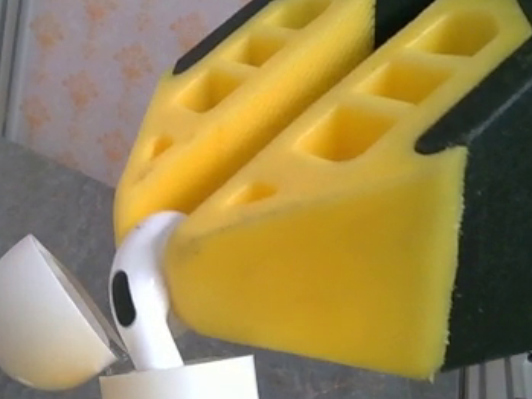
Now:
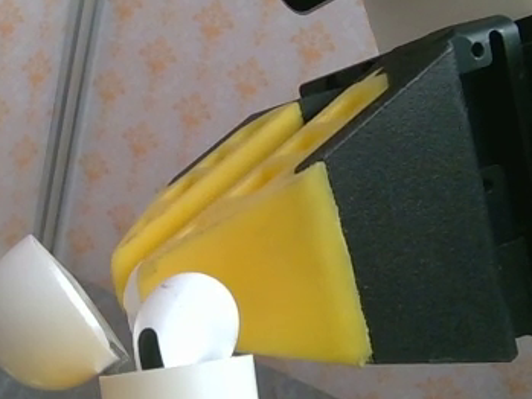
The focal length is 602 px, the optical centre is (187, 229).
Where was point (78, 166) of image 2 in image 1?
[29, 30]
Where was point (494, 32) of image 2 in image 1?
moved
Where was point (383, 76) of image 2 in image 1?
moved
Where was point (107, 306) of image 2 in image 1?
[66, 182]
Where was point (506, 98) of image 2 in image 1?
moved
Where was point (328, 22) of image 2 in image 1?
out of view
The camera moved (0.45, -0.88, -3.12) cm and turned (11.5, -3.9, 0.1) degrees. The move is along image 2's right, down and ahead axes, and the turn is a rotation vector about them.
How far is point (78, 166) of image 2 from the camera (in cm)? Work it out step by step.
In image 1: (29, 30)
Lens distortion: small
Corrected for the turn = (29, 30) rotated by (-11.5, 3.9, -0.1) degrees = (78, 159)
Disparity in y = 159 - 166 = -7 px, too small to triangulate
Depth ≈ 93.8 cm
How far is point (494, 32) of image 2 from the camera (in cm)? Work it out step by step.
In image 1: it moved, so can't triangulate
Depth ≈ 11.3 cm
